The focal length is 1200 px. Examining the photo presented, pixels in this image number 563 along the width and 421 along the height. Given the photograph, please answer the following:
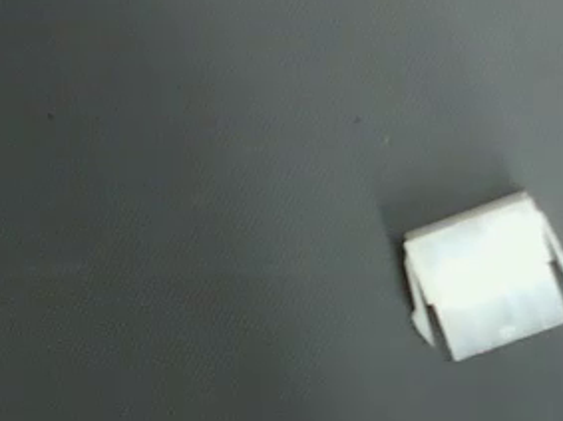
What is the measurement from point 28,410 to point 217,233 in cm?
4.8

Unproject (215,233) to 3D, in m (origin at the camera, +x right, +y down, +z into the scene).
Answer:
(-0.012, 0.004, 0.224)

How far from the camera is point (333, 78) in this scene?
0.726 feet

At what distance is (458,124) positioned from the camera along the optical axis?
221 mm

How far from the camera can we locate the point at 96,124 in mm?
224

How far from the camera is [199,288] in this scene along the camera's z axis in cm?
22.5

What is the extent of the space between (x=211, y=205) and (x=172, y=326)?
24 mm

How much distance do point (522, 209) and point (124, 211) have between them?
0.07 meters

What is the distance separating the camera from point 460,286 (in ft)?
0.69

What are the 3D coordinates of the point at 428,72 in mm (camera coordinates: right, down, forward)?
(27, -26, 221)

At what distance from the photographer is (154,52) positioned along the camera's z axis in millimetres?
222

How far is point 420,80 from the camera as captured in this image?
221 millimetres

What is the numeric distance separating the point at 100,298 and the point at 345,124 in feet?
0.18

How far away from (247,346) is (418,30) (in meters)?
0.07

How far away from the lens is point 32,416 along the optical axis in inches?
9.03

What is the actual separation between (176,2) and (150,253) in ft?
0.15

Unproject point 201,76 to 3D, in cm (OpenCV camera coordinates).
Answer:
(-1.4, -2.4, 22.2)

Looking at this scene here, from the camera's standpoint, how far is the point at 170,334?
0.23 metres
